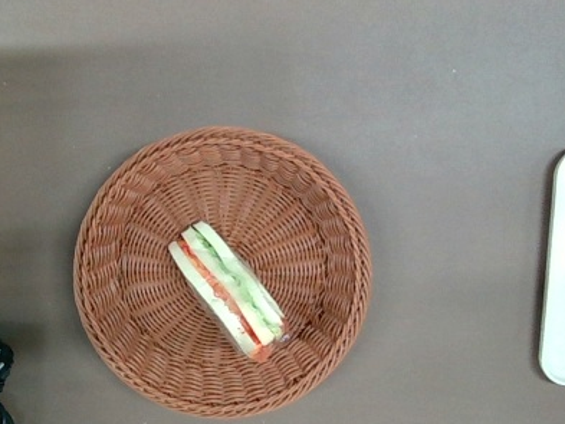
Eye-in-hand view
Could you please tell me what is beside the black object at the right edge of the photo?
The object at the right edge is white, not black.
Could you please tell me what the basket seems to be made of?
Woven wicker or rattan-like strands
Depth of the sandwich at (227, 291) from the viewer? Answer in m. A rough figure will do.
The sandwich at (227, 291) sits about 0.51 m away.
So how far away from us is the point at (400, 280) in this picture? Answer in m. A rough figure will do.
0.62 m or so.
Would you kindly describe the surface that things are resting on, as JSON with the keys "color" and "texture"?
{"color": "gray", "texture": "smooth"}
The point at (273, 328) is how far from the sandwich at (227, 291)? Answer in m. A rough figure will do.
0.05 m
